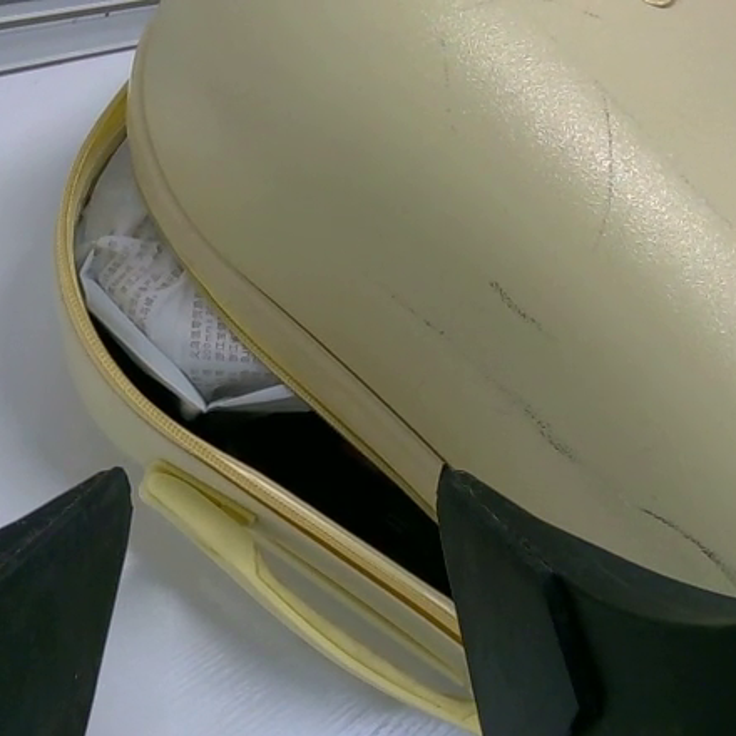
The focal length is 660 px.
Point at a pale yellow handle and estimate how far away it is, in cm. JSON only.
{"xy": [228, 539], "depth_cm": 24.9}
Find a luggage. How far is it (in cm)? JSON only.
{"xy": [526, 238], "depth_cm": 16.6}
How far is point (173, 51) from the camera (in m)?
0.195
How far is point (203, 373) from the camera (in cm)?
23.0
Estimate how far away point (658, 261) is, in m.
0.165
